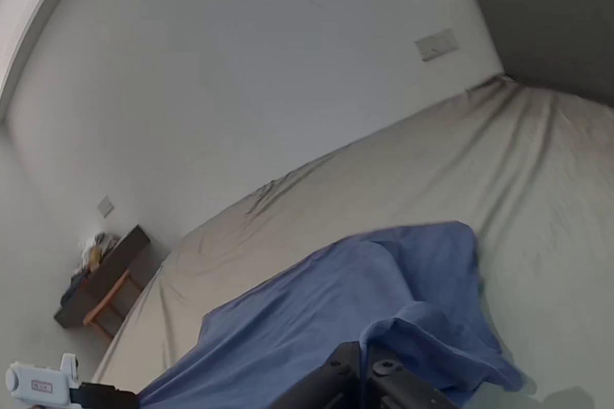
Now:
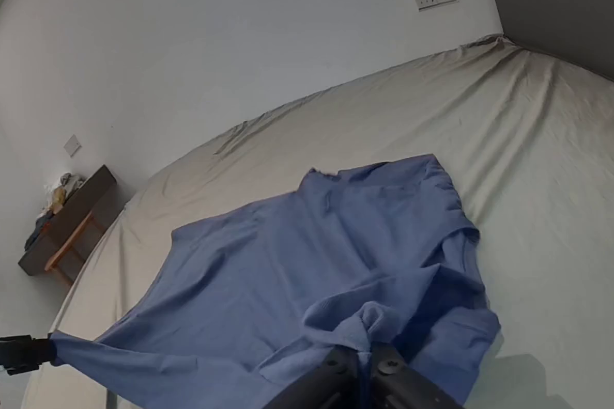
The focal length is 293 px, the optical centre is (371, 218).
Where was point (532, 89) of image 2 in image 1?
[532, 126]
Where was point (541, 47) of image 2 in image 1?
[540, 81]
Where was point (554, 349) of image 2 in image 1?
[559, 361]
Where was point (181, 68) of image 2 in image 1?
[209, 134]
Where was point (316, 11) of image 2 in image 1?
[329, 73]
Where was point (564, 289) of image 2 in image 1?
[566, 309]
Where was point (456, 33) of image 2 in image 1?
[460, 78]
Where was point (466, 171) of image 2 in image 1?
[476, 214]
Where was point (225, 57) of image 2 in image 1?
[249, 122]
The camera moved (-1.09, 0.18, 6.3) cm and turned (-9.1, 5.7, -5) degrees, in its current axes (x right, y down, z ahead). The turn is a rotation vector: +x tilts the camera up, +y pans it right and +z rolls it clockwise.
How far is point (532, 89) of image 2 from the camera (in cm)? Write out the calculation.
Same point in image 1: (532, 126)
Lens distortion: too large to triangulate
Depth by eye: about 60.2 cm
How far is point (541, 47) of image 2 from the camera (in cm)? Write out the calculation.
Same point in image 1: (540, 81)
Lens distortion: too large to triangulate
Depth by eye: about 78.0 cm
